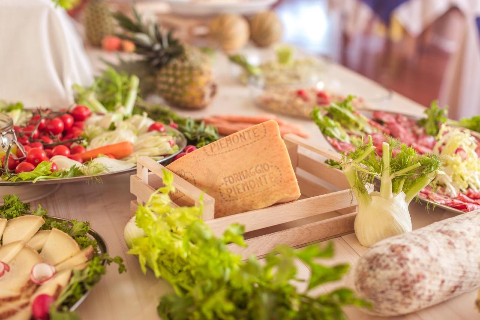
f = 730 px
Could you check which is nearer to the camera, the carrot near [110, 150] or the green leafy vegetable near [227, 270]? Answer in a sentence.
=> Comparing how far the carrot near [110, 150] and the green leafy vegetable near [227, 270] are from the camera, the nearer is the green leafy vegetable.
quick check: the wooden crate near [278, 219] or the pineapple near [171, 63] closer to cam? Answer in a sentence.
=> Between the wooden crate near [278, 219] and the pineapple near [171, 63], the one more in the foreground is the wooden crate.
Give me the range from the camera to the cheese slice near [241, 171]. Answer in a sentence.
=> The range from the camera to the cheese slice near [241, 171] is 1117mm.
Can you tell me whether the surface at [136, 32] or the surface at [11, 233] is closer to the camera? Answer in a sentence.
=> Of the surface at [11, 233] and the surface at [136, 32], the one nearer the lens is the surface at [11, 233].
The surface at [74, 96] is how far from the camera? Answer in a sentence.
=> From where the picture was taken, the surface at [74, 96] is about 1767mm away.
